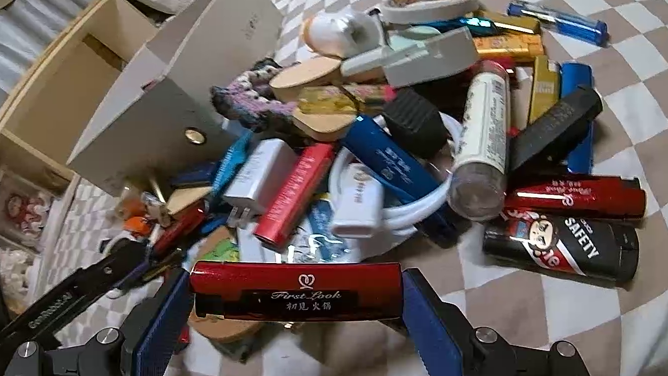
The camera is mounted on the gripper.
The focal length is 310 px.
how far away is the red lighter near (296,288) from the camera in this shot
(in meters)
About 0.103 m
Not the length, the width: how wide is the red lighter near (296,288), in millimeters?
About 21 mm
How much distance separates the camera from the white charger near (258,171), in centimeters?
About 19.5 cm
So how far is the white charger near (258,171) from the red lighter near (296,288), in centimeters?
About 10.5 cm
